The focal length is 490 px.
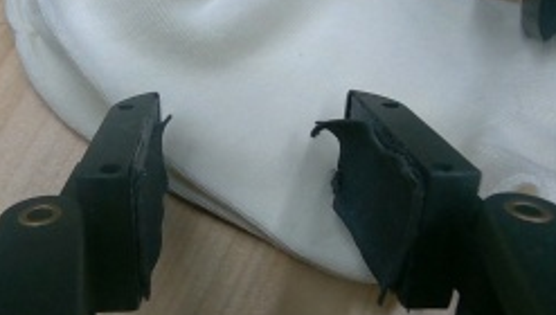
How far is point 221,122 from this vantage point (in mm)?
101

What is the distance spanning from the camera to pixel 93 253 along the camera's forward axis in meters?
0.073

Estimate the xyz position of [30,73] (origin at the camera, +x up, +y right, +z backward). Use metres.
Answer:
(0.021, -0.061, -0.114)

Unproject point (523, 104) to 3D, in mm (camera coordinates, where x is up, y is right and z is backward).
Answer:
(11, 52, -110)

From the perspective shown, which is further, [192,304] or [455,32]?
[455,32]

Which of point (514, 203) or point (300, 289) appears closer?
point (514, 203)

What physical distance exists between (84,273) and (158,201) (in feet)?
0.087

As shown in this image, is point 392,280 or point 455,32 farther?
point 455,32

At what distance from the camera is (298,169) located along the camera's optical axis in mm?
101

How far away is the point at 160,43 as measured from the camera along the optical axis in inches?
4.04

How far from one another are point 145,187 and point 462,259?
5.1 centimetres

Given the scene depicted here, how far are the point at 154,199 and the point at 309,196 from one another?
0.032 m

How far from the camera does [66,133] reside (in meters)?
0.109

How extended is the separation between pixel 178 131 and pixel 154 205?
0.020 meters

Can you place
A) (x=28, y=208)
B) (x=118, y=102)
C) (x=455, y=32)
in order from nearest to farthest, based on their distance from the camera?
1. (x=28, y=208)
2. (x=118, y=102)
3. (x=455, y=32)

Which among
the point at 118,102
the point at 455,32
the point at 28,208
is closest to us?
the point at 28,208

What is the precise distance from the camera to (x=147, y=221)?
7.9 cm

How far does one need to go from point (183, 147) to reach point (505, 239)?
0.191 feet

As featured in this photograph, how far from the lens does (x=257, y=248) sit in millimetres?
106

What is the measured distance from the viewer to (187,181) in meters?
0.098

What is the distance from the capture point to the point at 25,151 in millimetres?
108

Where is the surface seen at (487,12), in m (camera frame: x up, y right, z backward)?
(0.036, 0.050, -0.125)

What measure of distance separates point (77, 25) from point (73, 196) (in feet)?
0.155
